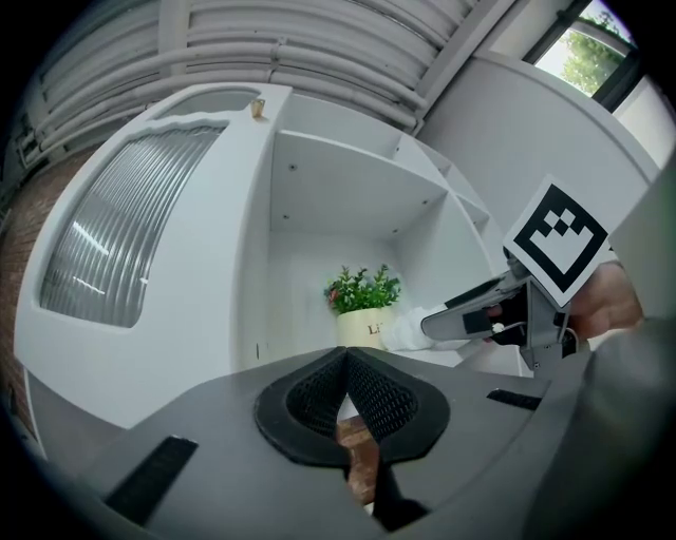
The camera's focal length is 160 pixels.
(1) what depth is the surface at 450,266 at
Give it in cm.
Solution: 33.3
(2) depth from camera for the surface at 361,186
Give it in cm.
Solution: 29.7
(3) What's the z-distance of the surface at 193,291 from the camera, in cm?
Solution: 6.4
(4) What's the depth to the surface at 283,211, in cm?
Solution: 32.4
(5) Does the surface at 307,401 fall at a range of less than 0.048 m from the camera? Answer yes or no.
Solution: No.
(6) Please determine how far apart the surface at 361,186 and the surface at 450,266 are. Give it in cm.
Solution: 26.9
